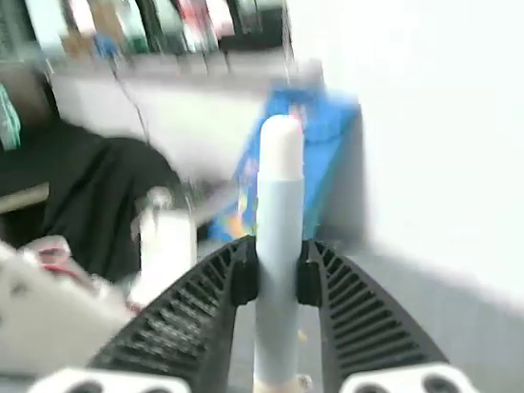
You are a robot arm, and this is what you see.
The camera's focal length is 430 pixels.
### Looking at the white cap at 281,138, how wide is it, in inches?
0.5 inches, roughly.

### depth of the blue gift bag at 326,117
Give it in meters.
Roughly 0.662 meters from the viewpoint.

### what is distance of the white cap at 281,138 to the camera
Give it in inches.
4.5 inches.

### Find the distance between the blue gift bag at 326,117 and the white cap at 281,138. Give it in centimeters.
Looks like 55.2 centimeters.

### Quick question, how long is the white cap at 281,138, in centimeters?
My estimate is 1.8 centimeters.

